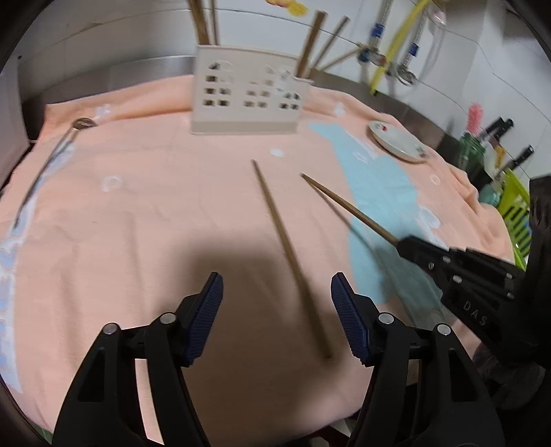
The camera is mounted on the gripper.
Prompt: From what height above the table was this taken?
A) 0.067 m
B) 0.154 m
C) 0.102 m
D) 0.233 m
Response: B

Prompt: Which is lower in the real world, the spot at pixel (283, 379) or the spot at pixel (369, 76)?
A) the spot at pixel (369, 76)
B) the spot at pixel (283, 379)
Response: B

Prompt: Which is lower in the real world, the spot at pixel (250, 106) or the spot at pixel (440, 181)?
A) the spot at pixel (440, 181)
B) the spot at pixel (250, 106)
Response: A

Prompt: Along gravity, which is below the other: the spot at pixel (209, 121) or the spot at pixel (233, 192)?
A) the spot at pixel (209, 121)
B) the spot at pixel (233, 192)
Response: B

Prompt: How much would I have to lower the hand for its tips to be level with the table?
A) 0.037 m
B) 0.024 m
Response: A

